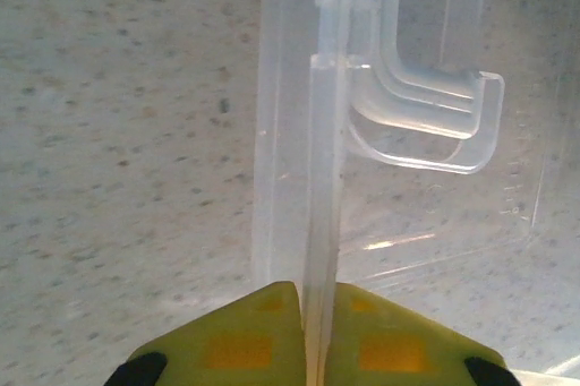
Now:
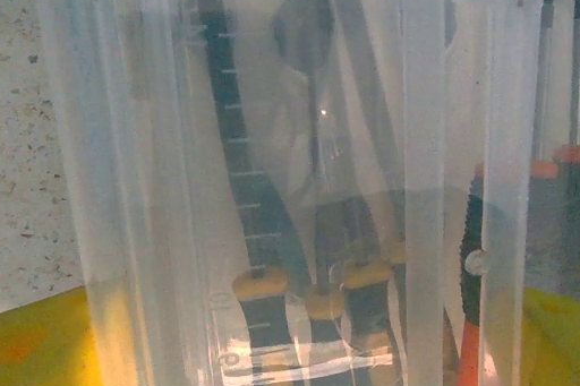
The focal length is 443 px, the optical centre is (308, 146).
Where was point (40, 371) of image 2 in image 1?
on the gripper
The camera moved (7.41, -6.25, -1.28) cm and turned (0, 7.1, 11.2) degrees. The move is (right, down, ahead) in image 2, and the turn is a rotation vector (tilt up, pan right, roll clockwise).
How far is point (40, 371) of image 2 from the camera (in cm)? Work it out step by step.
Match in image 1: it moves with the camera, so can't triangulate
Estimated depth ≈ 6.3 cm
